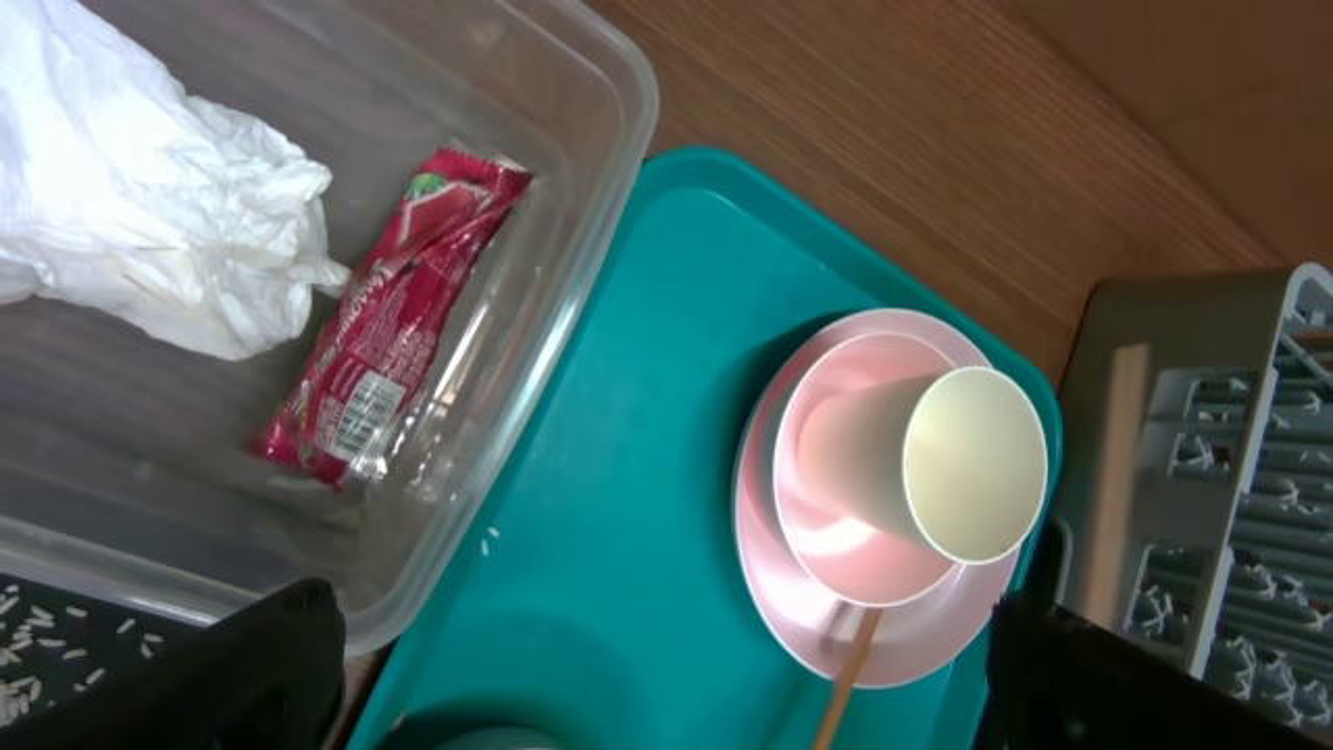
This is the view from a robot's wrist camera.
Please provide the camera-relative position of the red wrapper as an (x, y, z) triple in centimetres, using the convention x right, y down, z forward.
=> -10.7, -0.8, 24.3
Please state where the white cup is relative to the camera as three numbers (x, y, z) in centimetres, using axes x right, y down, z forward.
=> 9.3, 2.6, 25.1
